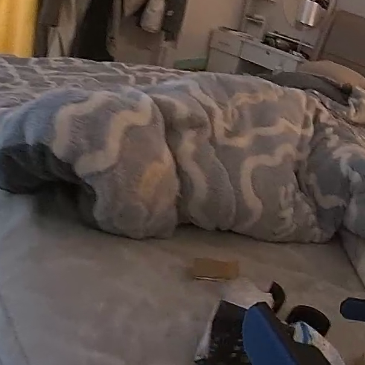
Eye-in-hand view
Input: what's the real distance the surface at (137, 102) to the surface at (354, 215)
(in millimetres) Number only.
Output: 369
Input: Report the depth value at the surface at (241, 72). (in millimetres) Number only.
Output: 2435
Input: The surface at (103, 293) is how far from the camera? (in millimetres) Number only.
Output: 324
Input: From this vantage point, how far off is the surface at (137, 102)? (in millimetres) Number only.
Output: 393
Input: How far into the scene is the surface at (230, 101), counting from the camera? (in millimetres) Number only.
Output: 545
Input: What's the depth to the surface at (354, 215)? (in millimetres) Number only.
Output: 529
